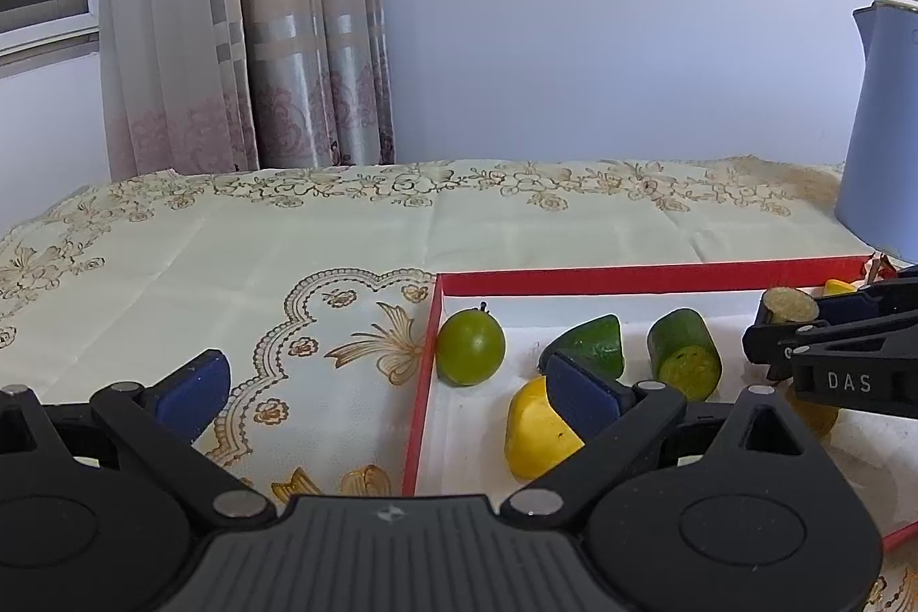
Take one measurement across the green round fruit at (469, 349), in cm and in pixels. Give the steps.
Physical size: about 3.5 cm
Opposite edges: (456, 313), (481, 382)
Apparent size = sqrt((481 - 456)^2 + (382 - 313)^2) = 73 px
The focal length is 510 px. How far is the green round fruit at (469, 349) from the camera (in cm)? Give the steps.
Depth = focal length * physical size / apparent size = 510 * 3.5 / 73 = 24.5 cm
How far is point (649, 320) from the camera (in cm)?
26.1
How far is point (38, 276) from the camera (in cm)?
37.5
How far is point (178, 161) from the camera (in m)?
0.756
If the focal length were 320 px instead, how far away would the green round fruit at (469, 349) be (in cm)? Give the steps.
Depth = focal length * physical size / apparent size = 320 * 3.5 / 73 = 15.3 cm
